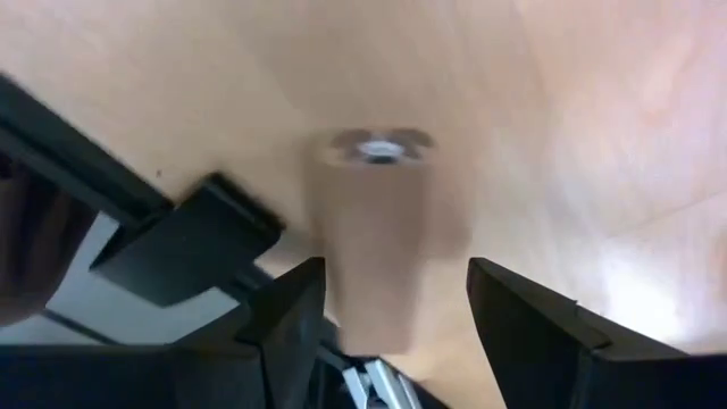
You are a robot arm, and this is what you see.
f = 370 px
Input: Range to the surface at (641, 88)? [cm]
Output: approx. 8.2 centimeters
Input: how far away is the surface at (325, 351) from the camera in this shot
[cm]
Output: approx. 15.2 centimeters
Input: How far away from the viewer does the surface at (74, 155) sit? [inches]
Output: approx. 3.6 inches
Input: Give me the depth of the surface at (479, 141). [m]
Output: approx. 0.090 meters
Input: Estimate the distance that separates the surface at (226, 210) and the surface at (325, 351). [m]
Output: approx. 0.084 meters
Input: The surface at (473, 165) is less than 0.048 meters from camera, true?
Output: no
